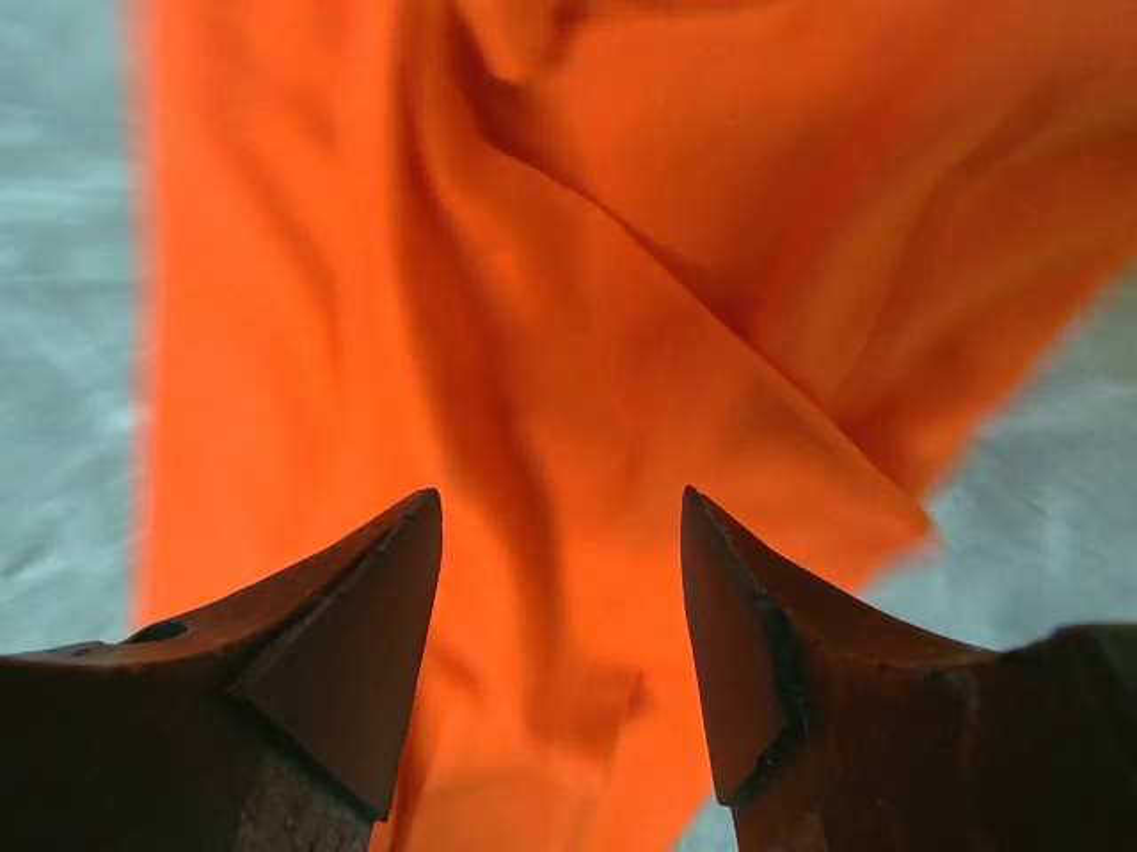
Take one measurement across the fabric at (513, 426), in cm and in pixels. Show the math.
Actual span ≈ 23.3 cm
Endpoints: (150, 426), (976, 426)
Span in the image = 976 − 150 = 826 px
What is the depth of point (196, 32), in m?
0.157
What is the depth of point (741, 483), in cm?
18.8
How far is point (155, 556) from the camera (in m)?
0.237
